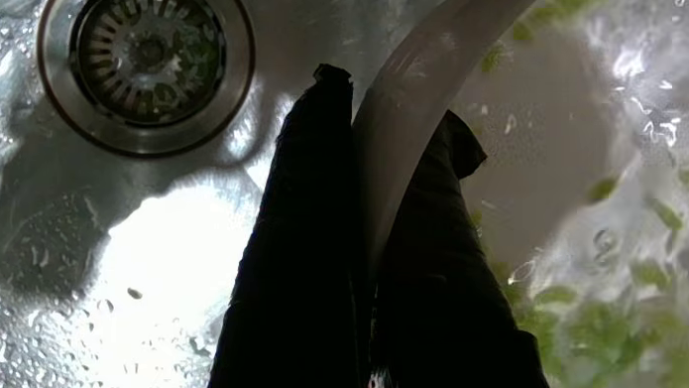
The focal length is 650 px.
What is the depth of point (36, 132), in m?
0.350
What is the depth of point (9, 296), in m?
0.362
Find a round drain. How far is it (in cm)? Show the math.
Location: (144, 27)
Edge pixels: (40, 61), (250, 39)
Size in pixels = √((250 − 40)² + (61 − 39)²) = 211 px
Real size ≈ 11.4 cm
Depth = focal length × real size / size in pixels = 650 × 11.4 / 211 = 35.1 cm
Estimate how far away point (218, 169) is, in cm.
37.8
